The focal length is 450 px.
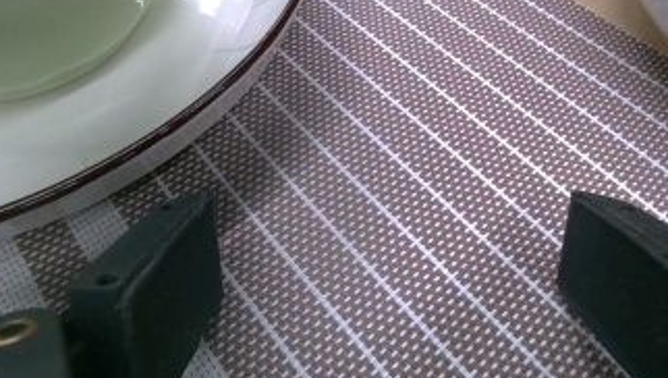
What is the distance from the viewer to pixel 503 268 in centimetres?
10.4

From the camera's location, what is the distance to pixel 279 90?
0.132 meters

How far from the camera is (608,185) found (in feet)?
0.373

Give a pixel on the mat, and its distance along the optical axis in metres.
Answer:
(444, 148), 0.121 metres

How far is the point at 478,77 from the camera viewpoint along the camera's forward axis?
5.22 inches

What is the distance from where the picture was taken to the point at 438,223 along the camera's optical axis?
110 mm

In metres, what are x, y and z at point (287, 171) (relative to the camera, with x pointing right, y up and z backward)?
(-0.012, 0.005, -0.118)

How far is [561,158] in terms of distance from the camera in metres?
0.118

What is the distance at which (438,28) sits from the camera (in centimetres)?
14.3

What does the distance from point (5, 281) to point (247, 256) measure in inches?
2.21

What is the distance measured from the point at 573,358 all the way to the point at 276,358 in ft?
0.207

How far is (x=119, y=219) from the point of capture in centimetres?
11.2

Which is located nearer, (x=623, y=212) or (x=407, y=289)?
(x=623, y=212)

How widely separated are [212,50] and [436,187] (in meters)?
0.074

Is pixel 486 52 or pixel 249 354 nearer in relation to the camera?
pixel 249 354

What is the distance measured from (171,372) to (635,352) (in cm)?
7.3

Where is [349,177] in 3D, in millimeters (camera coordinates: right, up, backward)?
(4, 3, -117)
